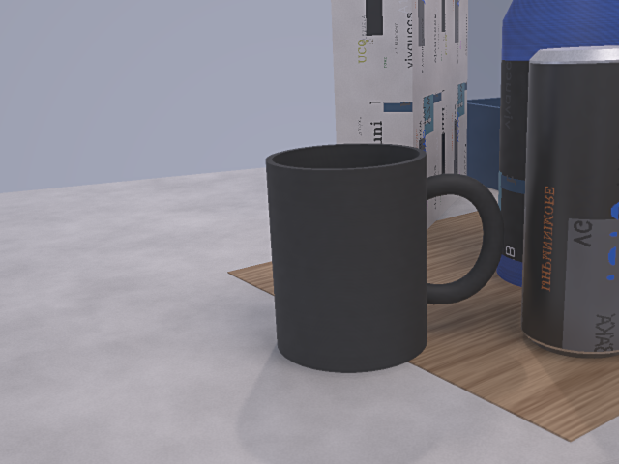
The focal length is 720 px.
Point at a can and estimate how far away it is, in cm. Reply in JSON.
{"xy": [573, 202], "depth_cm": 30.3}
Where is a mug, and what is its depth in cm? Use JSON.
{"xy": [363, 252], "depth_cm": 30.5}
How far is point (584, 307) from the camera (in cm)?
31.2
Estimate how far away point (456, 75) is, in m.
0.598
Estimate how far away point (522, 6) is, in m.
0.382
